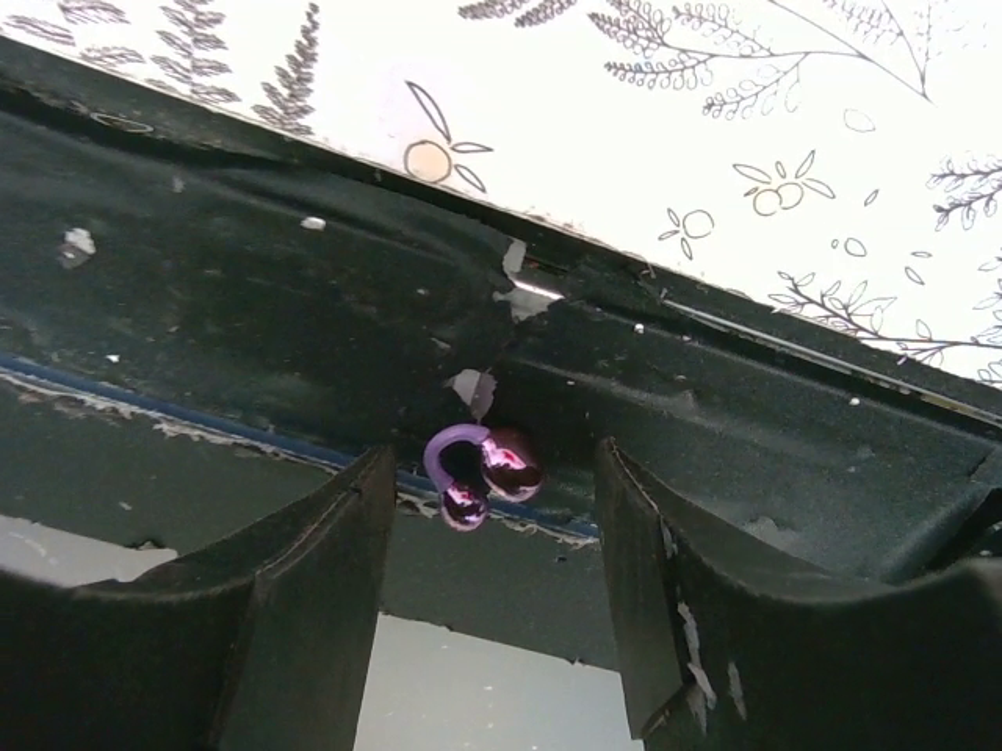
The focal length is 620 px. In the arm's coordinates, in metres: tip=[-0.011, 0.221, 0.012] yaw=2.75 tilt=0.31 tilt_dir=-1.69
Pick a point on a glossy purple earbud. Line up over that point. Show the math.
Glossy purple earbud: at (509, 468)
Spot straight below the gripper: (495, 461)
Offset right in the picture ≈ 0.003 m
Offset up in the picture ≈ 0.002 m
Picture right, in the arm's axes = (cos(yaw), sin(yaw)) = (cos(2.75), sin(2.75)) = (-0.924, 0.382)
Picture up, in the arm's axes = (-sin(yaw), cos(yaw)) = (-0.382, -0.924)
Move = offset right × picture right + offset up × picture up = 0.003 × (-0.924, 0.382) + 0.002 × (-0.382, -0.924) = (-0.004, -0.001) m
Goal = tip + move = (-0.011, 0.221) + (-0.004, -0.001) = (-0.015, 0.220) m
Length of the move = √((-0.004)² + (-0.001)²) = 0.004 m
Already lined up (within 0.02 m)? 0.004 < 0.02, so yes
